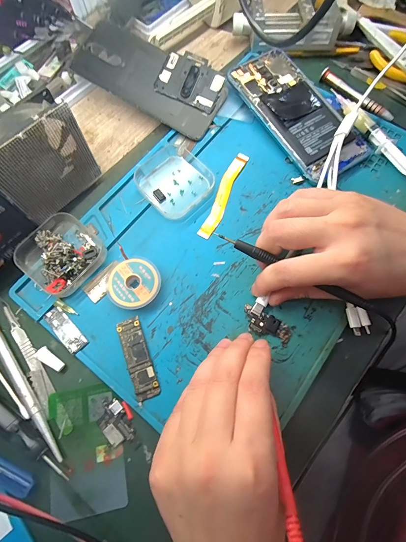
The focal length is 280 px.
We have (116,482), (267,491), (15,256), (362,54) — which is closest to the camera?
(267,491)

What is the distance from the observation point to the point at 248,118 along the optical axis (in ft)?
1.010

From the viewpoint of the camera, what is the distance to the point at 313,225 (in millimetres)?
197

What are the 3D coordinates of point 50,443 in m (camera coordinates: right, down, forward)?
(-0.112, 0.127, 0.208)

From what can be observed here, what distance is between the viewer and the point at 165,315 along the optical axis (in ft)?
0.798

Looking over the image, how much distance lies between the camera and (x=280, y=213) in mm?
213

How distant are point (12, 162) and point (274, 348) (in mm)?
246

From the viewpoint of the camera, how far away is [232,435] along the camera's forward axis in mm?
155

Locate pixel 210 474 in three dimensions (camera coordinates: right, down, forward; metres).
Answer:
(0.004, 0.106, 0.147)

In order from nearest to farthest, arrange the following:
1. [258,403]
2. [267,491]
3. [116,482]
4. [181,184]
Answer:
1. [267,491]
2. [258,403]
3. [116,482]
4. [181,184]

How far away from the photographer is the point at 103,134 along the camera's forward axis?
31.3 centimetres

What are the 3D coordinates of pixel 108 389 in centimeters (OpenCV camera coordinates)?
(-7.6, 9.5, 22.6)

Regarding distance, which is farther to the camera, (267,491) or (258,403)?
(258,403)

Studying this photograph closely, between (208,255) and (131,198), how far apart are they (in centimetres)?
9.7

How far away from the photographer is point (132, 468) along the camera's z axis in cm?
21.0

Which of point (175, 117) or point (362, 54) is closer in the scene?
point (175, 117)

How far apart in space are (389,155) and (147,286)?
0.885 feet

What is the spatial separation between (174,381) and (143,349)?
0.117 ft

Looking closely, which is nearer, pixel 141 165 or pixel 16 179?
pixel 16 179

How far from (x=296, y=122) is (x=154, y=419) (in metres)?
0.306

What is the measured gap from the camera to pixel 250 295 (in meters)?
0.247

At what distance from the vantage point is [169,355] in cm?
23.3

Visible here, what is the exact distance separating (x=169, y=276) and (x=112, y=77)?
22.7 centimetres
